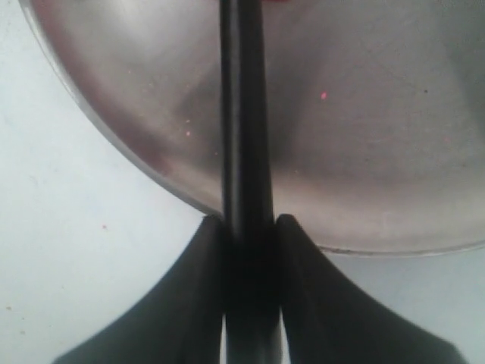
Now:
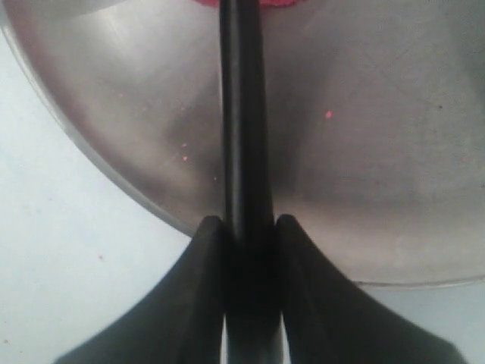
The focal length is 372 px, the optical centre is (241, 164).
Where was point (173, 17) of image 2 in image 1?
[182, 0]
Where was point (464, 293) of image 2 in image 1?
[445, 266]
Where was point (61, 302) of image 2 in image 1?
[65, 270]
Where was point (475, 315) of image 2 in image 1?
[454, 287]
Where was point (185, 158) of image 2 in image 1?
[188, 133]
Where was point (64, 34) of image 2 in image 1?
[78, 12]
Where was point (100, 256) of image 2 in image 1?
[104, 227]
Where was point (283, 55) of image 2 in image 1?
[283, 39]
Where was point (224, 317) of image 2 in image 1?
on the gripper
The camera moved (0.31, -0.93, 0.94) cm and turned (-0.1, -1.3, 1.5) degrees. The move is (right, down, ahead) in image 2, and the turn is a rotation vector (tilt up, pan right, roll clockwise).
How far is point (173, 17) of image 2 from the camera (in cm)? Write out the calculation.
Same point in image 1: (182, 0)
Lens distortion: small
Without the rotation = (182, 0) rotated by (0.1, 1.3, -1.5) degrees = (186, 1)
Parallax in y = 1 - 17 = -16 px
Pixels from centre = 1 - 164 = -163 px
Depth = (focal length × move down - pixels from centre × move ahead) / parallax = (372 × (-0.93) - (-163) × 0.94) / (-16) = (-345.96 - (-153.22)) / (-16) = -192.74 / (-16) = 12.0 cm
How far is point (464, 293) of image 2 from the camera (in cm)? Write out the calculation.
Same point in image 1: (445, 266)
Lens distortion: small
Without the rotation = (445, 266) rotated by (0.1, 1.3, -1.5) degrees = (459, 261)
Parallax in y = 261 - 293 = -32 px
Pixels from centre = 261 - 164 = 97 px
Depth = (focal length × move down - pixels from centre × move ahead) / parallax = (372 × (-0.93) - 97 × 0.94) / (-32) = (-345.96 - 91.18) / (-32) = -437.14 / (-32) = 13.7 cm
